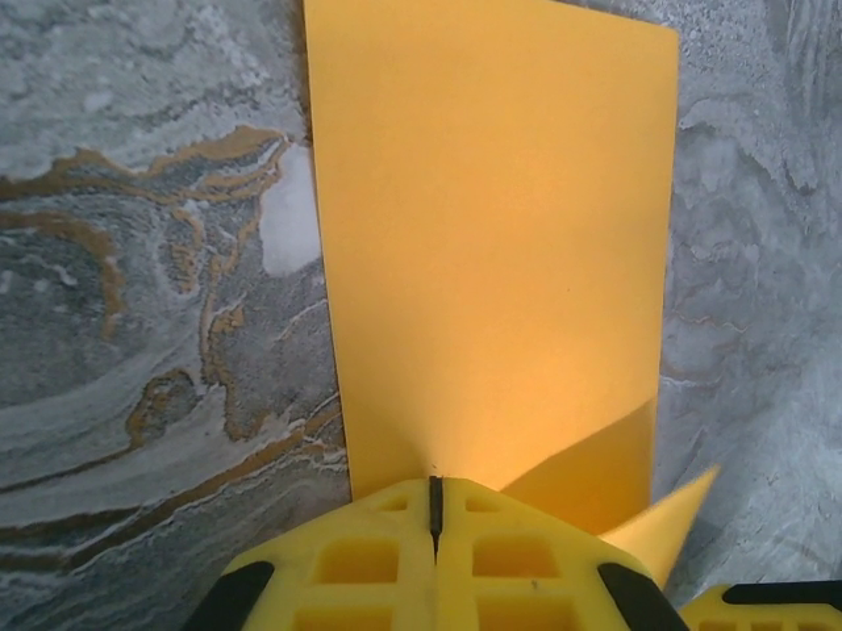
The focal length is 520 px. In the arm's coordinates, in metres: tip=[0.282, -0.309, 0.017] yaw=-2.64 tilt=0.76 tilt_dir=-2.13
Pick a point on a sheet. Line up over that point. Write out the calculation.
Sheet: pixel (494, 250)
Spot straight below the gripper: (423, 503)
Offset right in the picture ≈ 0.014 m
Offset up in the picture ≈ 0.047 m
Picture right, in the arm's axes = (cos(yaw), sin(yaw)) = (cos(-2.64), sin(-2.64)) = (-0.877, -0.481)
Picture up, in the arm's axes = (-sin(yaw), cos(yaw)) = (0.481, -0.877)
Move = offset right × picture right + offset up × picture up = 0.014 × (-0.877, -0.481) + 0.047 × (0.481, -0.877) = (0.010, -0.048) m
New position = tip + move = (0.282, -0.309) + (0.010, -0.048) = (0.292, -0.357) m
Length of the move = √(0.010² + (-0.048)²) = 0.049 m
Lined up to begin with (within 0.02 m)? 0.049 ≥ 0.02, so no
